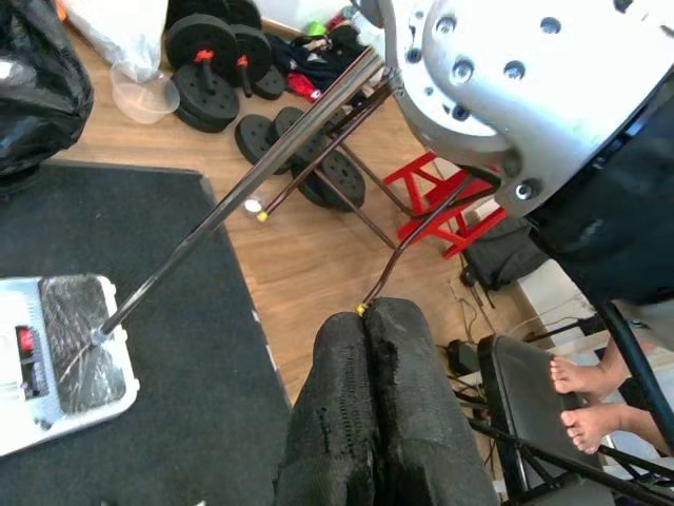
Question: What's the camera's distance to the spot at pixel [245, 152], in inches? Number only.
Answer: 46.9

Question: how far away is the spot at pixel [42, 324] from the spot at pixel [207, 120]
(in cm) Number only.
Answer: 66.5

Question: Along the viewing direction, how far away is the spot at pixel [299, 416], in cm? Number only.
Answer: 6.7

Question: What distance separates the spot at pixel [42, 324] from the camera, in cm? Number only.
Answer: 62.2

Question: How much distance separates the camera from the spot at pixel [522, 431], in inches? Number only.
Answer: 33.3

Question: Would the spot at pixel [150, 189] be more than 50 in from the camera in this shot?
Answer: no

